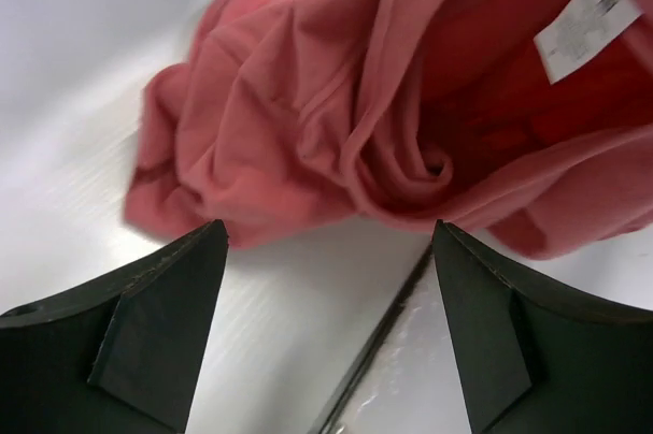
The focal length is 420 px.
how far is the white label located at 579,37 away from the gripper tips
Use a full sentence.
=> The separation between the fingertips and the white label located at 579,37 measures 0.125 m.
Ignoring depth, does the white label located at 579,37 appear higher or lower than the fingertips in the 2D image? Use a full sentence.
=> In the 2D image, the white label located at 579,37 appears higher than the fingertips.
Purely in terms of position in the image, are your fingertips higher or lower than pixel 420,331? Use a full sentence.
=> The fingertips are higher in the image.
